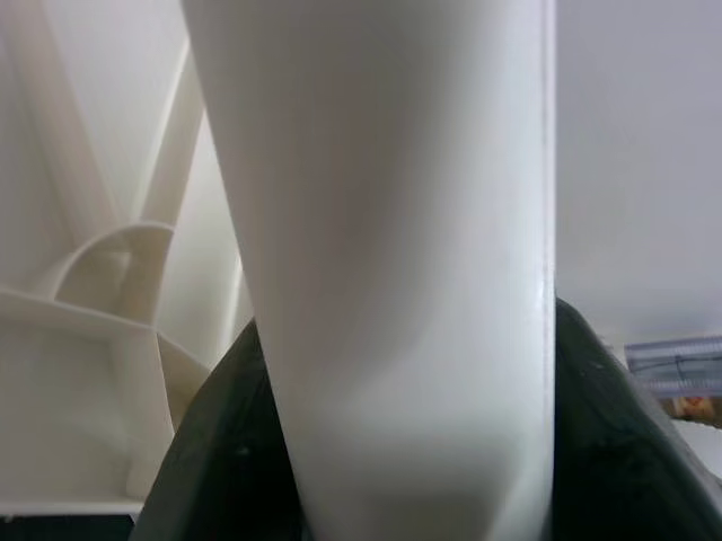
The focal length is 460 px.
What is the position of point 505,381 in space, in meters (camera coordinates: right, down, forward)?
(0.016, 0.013, 0.055)

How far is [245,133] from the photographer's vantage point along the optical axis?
5.8cm

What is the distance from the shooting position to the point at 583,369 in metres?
0.063

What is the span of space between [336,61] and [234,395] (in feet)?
0.144

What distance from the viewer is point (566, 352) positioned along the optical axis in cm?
6.5

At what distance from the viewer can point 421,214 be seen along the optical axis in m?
0.057

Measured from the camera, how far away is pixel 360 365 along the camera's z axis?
5.6 centimetres

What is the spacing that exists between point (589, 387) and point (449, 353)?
0.068ft

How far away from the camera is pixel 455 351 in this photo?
0.055 metres

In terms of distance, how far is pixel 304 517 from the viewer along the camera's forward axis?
63 mm

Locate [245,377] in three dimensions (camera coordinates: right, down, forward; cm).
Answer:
(-1.7, 1.5, 6.3)

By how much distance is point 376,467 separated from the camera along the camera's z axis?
0.056m

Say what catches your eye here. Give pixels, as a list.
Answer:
- small striped tag (675, 366)

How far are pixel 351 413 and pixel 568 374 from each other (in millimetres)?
30

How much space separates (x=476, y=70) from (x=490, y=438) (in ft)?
0.143
